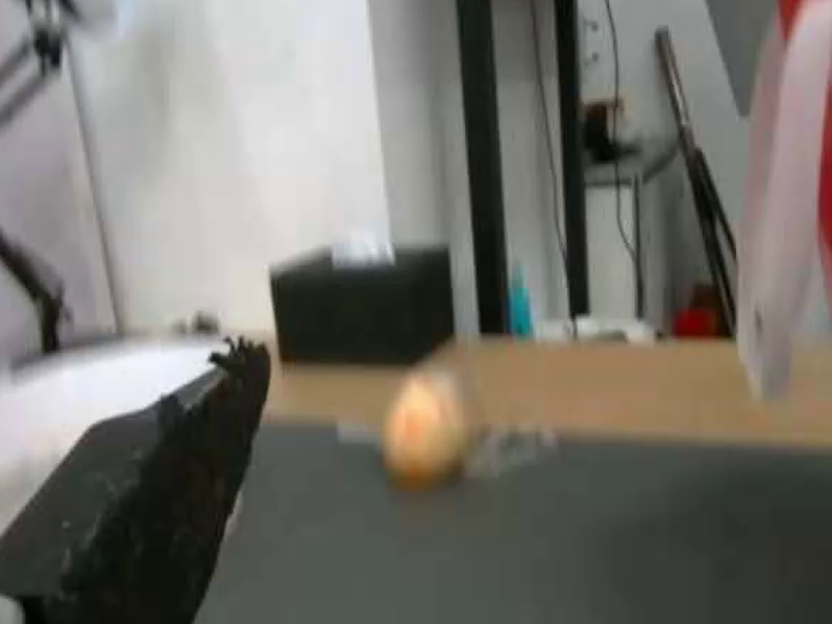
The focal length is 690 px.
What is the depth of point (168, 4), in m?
0.999
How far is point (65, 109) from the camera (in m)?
1.057
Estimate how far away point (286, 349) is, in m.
0.890
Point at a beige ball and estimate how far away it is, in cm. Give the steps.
Location: (426, 435)
Edges: (382, 439), (469, 421)
Apparent size = sqrt((469 - 382)**2 + (439 - 421)**2) = 89 px
Real size ~ 7.3 cm
Distance = focal length * real size / apparent size = 690 * 7.3 / 89 = 56.6 cm
